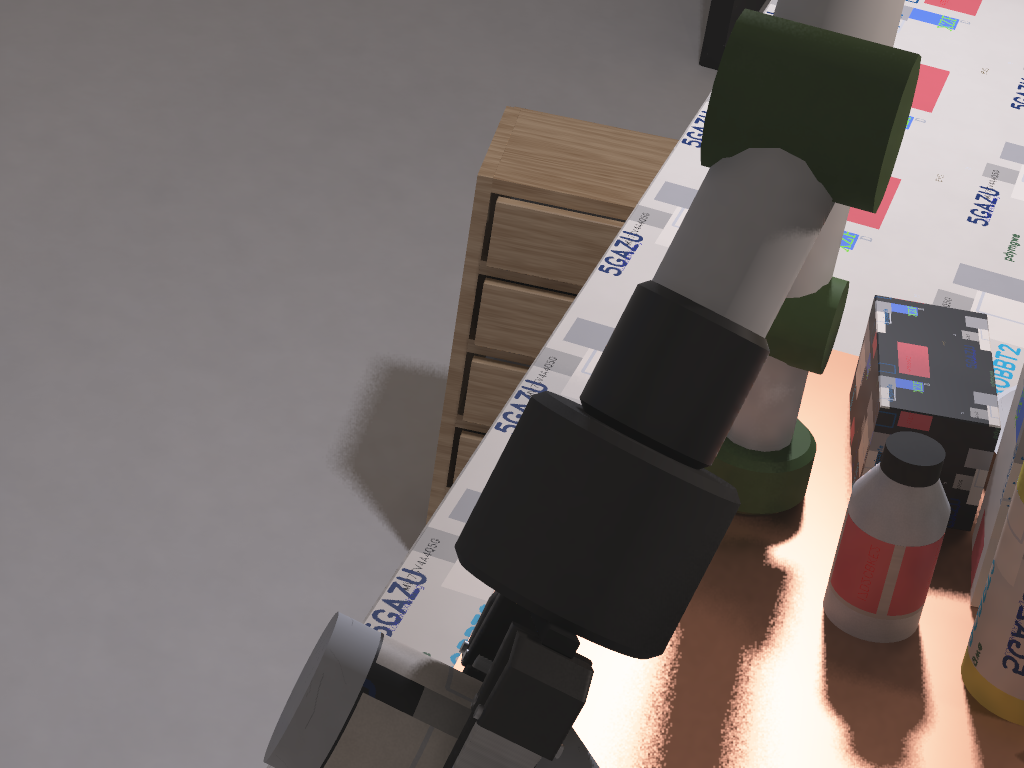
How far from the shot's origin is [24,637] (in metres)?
2.465

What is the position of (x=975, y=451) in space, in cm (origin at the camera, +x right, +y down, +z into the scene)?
(24.9, 3.6, 131.1)

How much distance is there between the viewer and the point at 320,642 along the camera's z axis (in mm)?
785

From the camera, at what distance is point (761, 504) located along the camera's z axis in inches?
51.80

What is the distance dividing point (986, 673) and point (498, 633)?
46.9cm

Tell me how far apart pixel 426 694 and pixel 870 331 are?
690 mm

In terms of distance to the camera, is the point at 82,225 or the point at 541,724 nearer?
the point at 541,724

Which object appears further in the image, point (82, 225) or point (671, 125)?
point (671, 125)

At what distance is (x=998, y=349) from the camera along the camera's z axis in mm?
1515

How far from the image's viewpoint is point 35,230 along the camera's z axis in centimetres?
314.3

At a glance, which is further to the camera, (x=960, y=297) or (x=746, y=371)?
(x=960, y=297)

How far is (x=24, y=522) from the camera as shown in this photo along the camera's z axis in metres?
2.624

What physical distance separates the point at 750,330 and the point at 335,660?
164 mm

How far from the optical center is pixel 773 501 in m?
1.316

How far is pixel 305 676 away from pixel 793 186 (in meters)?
0.218

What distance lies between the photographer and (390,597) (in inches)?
48.06

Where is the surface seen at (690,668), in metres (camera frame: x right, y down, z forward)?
(0.088, 0.140, 1.205)

